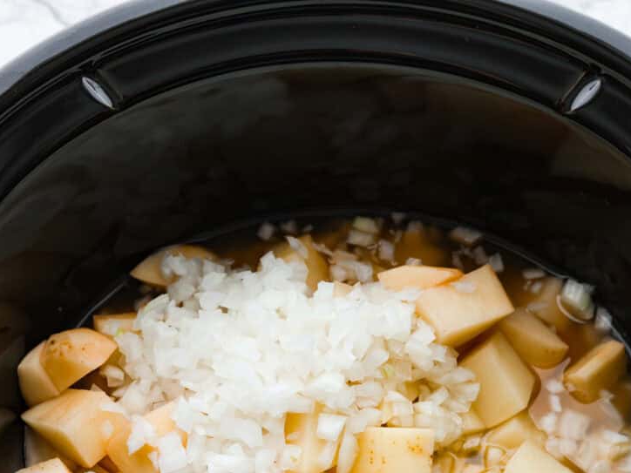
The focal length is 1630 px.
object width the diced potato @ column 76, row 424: 2.7 centimetres
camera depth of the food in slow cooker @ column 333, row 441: 62.4 centimetres
